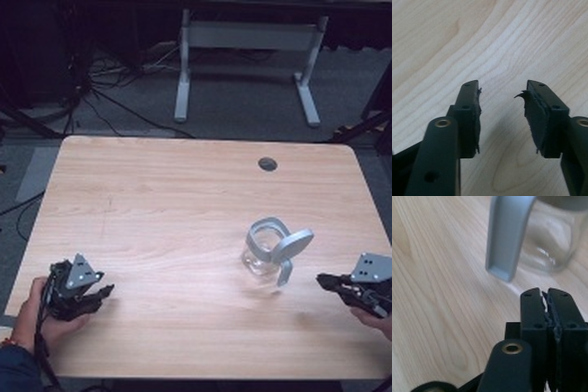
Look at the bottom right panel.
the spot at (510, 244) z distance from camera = 148 millimetres
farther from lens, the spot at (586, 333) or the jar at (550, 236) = The jar at (550, 236)
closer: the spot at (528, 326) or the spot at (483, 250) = The spot at (528, 326)
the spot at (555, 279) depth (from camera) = 205 millimetres
